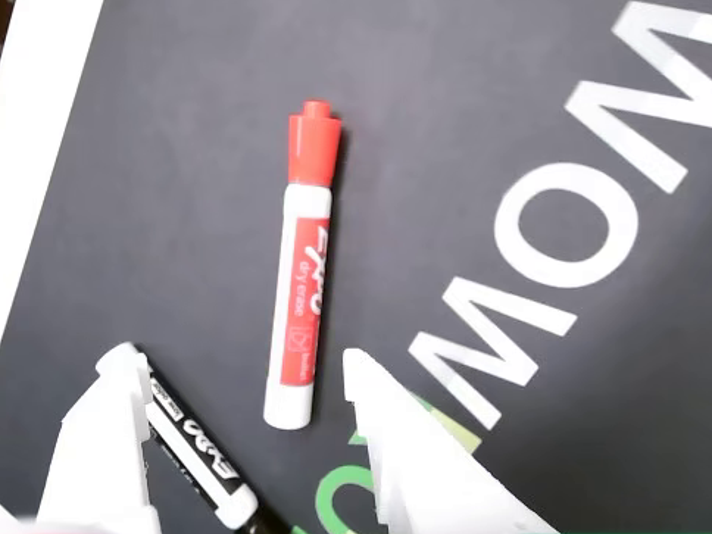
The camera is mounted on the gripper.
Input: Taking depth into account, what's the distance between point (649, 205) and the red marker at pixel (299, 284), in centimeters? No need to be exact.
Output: About 13 centimeters
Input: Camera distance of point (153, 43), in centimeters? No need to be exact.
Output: About 18 centimeters
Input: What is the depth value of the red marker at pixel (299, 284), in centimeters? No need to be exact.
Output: About 16 centimeters
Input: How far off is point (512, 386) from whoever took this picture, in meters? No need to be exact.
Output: About 0.16 meters
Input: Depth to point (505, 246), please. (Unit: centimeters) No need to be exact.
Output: About 16 centimeters
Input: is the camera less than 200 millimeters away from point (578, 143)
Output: Yes
